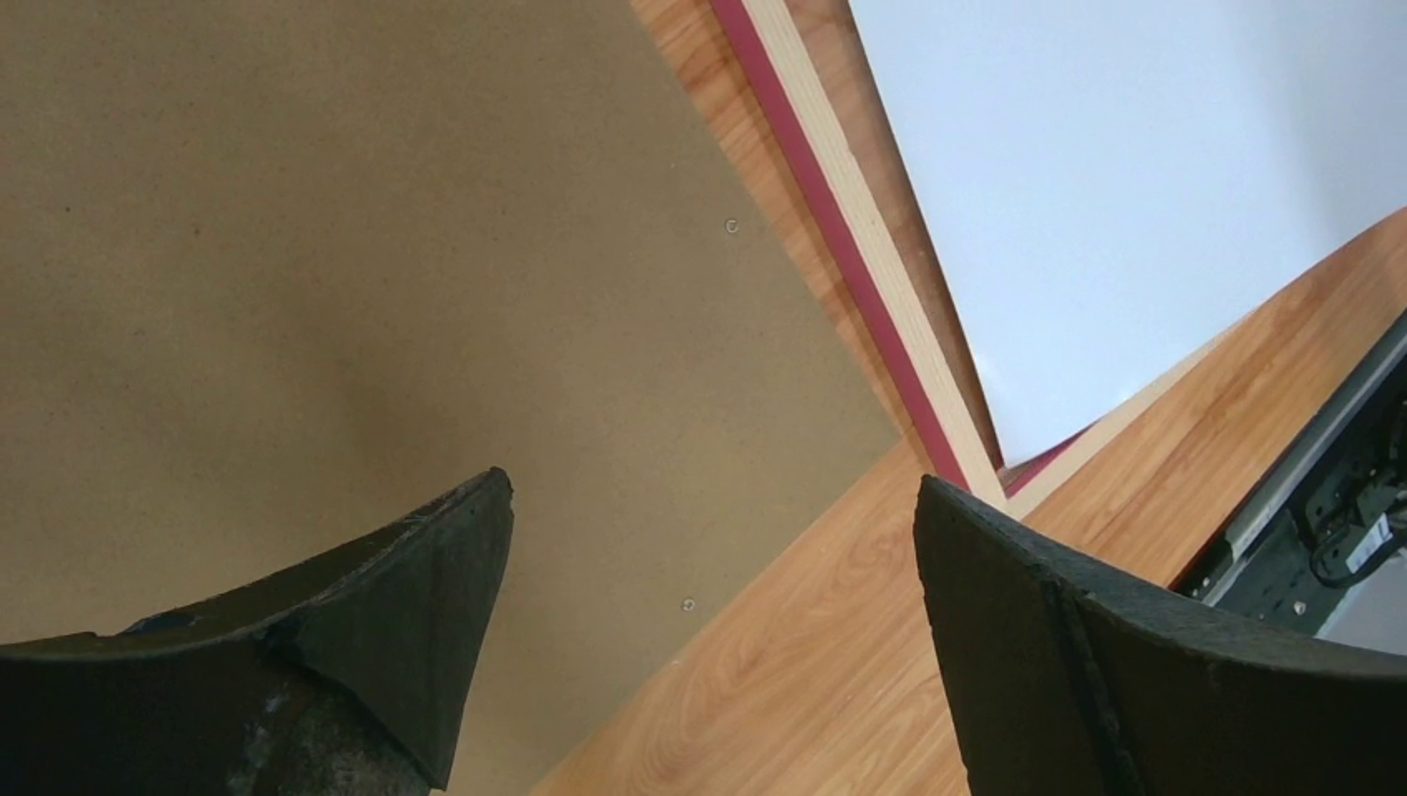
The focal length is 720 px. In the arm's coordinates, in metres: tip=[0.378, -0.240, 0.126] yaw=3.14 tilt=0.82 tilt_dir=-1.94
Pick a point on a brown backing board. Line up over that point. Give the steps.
Brown backing board: at (379, 272)
Going straight down, the gripper lands at: (596, 412)
Error right in the picture ≈ -0.067 m
Error up in the picture ≈ 0.047 m
Picture right, in the arm's axes = (cos(yaw), sin(yaw)) = (cos(3.14), sin(3.14)) = (-1.000, 0.002)
Picture up, in the arm's axes = (-sin(yaw), cos(yaw)) = (-0.002, -1.000)
Move = error right × picture right + error up × picture up = -0.067 × (-1.000, 0.002) + 0.047 × (-0.002, -1.000) = (0.067, -0.047) m
Goal = tip + move = (0.378, -0.240) + (0.067, -0.047) = (0.445, -0.287) m
Distance to move = √(0.067² + (-0.047)²) = 0.082 m
Already lined up (within 0.02 m)? 0.082 ≥ 0.02, so no
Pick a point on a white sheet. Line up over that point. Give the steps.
White sheet: at (1150, 145)
Going straight down, the gripper lands at: (596, 412)
Error right in the picture ≈ 0.264 m
Error up in the picture ≈ 0.116 m
Picture right, in the arm's axes = (cos(yaw), sin(yaw)) = (cos(3.14), sin(3.14)) = (-1.000, 0.002)
Picture up, in the arm's axes = (-sin(yaw), cos(yaw)) = (-0.002, -1.000)
Move = error right × picture right + error up × picture up = 0.264 × (-1.000, 0.002) + 0.116 × (-0.002, -1.000) = (-0.264, -0.115) m
Goal = tip + move = (0.378, -0.240) + (-0.264, -0.115) = (0.114, -0.355) m
Distance to move = √((-0.264)² + (-0.115)²) = 0.288 m
Already lined up (within 0.02 m)? 0.288 ≥ 0.02, so no
